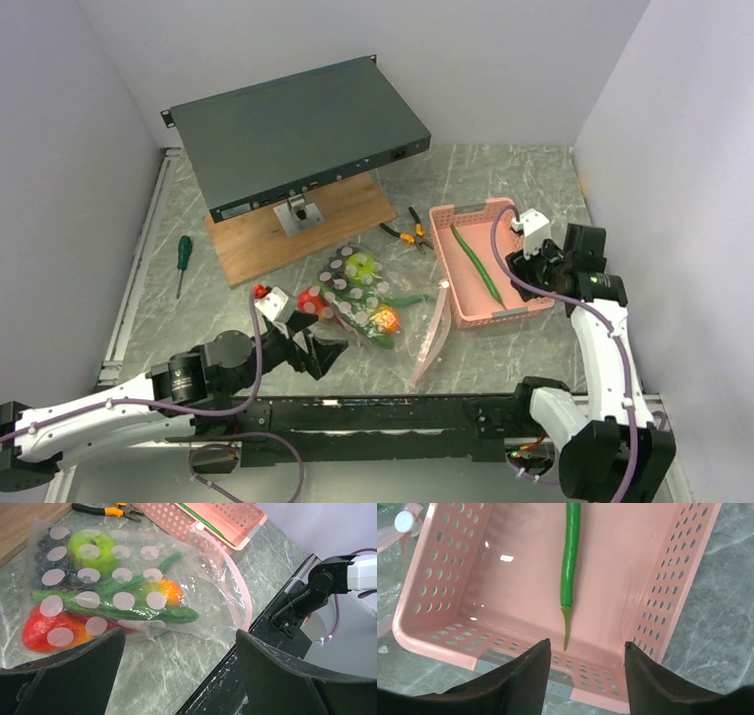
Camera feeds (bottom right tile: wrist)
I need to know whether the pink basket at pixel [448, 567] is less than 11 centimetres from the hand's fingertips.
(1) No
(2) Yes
1
